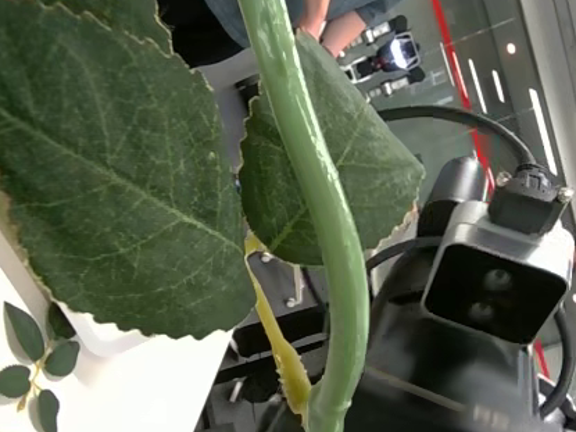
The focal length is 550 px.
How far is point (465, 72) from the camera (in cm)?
455.7
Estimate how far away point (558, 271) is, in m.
0.170
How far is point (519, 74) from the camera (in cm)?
450.8
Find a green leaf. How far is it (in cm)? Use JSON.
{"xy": [24, 327], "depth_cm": 49.2}
